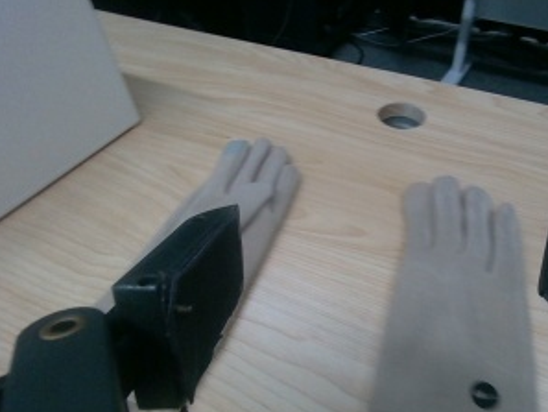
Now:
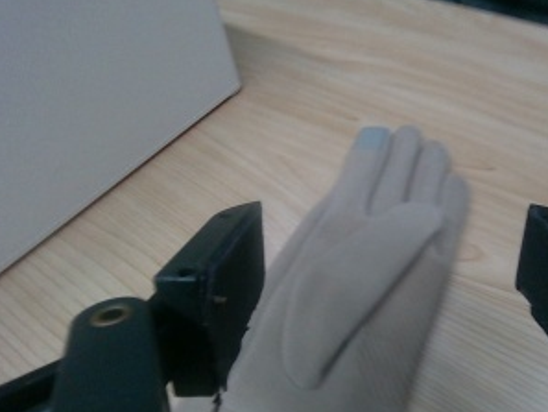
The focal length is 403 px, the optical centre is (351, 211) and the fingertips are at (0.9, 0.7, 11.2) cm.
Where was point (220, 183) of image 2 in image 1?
[122, 186]
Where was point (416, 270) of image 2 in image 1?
[254, 223]
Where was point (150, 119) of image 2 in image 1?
[65, 143]
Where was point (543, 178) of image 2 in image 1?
[355, 165]
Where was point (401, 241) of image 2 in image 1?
[245, 206]
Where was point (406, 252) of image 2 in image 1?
[248, 212]
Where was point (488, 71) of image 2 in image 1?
[327, 99]
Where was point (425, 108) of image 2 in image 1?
[277, 126]
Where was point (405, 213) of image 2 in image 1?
[249, 189]
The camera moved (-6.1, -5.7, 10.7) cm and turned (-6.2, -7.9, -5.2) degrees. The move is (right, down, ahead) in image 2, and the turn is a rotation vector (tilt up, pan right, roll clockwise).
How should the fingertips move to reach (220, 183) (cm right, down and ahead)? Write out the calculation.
Match in image 1: (122, 186)
Lens distortion: small
With the camera's turn undone = (122, 186) rotated by (6.2, 7.9, 5.2) degrees = (193, 127)
Shift in y = 127 − 183 = -56 px
Pixels from centre = 127 − 211 = -84 px
Depth = (focal length × move down − pixels from centre × move ahead) ÷ shift = (403 × (-5.7) − (-84) × 10.7) ÷ (-56) = (-2297.1 − (-898.8)) ÷ (-56) = -1398.3 ÷ (-56) = 25.0 cm
Right of the camera = (x − centre x) × depth ÷ focal length = (220 − 351) × 25.0 ÷ 403 = -8.1 cm
Down from the camera = (y − centre y) × depth ÷ focal length = (183 − 211) × 25.0 ÷ 403 = -1.7 cm
From the fingertips = (right, down, depth) − fingertips = (-8.1, -1.7, 25.0) − (0.9, 0.7, 11.2) = (-9.0, -2.4, 13.8) cm
Would the fingertips close on that exact spot? no
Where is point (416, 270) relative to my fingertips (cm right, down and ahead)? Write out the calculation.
Match in image 1: (254, 223)
Lens distortion: small
With the camera's turn undone = (254, 223) rotated by (6.2, 7.9, 5.2) degrees = (312, 173)
Shift in x = 312 − 416 = -104 px
Pixels from centre = 312 − 351 = -39 px
Depth = (focal length × move right − pixels from centre × move ahead) ÷ shift = (403 × (-6.1) − (-39) × 10.7) ÷ (-104) = (-2458.3 − (-417.3)) ÷ (-104) = -2041 ÷ (-104) = 19.6 cm
Right of the camera = (x − centre x) × depth ÷ focal length = (416 − 351) × 19.6 ÷ 403 = 3.2 cm
Down from the camera = (y − centre y) × depth ÷ focal length = (270 − 211) × 19.6 ÷ 403 = 2.9 cm
From the fingertips = (right, down, depth) − fingertips = (3.2, 2.9, 19.6) − (0.9, 0.7, 11.2) = (2.3, 2.2, 8.4) cm
Would the fingertips close on that exact spot? no
